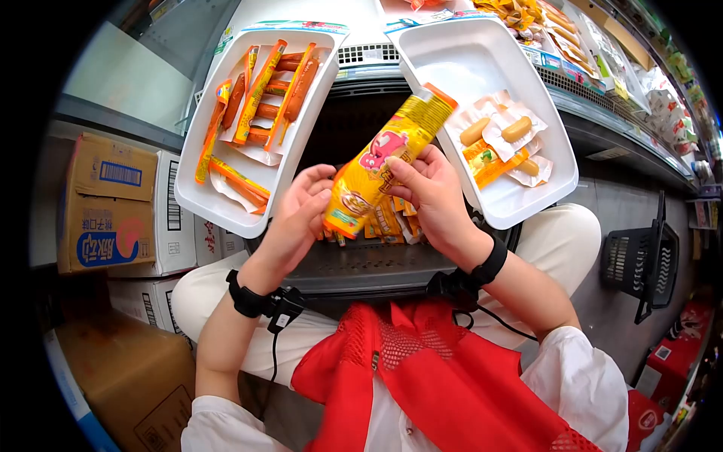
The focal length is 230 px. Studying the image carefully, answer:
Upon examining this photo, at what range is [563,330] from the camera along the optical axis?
21.0 cm

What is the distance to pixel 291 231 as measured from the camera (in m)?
0.219

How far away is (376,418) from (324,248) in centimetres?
51.4

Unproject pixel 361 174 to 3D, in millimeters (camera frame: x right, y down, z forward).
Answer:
(-23, -70, 231)

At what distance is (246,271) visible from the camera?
23.1 centimetres

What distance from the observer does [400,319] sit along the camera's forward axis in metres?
0.364

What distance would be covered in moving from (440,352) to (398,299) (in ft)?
0.477

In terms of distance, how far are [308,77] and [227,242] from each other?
0.501m

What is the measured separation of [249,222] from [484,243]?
0.334 m

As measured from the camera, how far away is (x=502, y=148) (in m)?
0.305

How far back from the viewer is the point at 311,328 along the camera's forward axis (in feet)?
1.273

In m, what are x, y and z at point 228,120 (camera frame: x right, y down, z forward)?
(-0.265, -0.208, 0.290)

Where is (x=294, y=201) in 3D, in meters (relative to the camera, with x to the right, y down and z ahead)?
(-0.097, -0.044, 0.237)

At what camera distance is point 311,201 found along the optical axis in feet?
0.711

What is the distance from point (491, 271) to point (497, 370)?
0.376ft

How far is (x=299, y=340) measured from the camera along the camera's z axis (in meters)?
0.361

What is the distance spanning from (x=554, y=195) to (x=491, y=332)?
243mm

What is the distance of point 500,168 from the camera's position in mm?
317
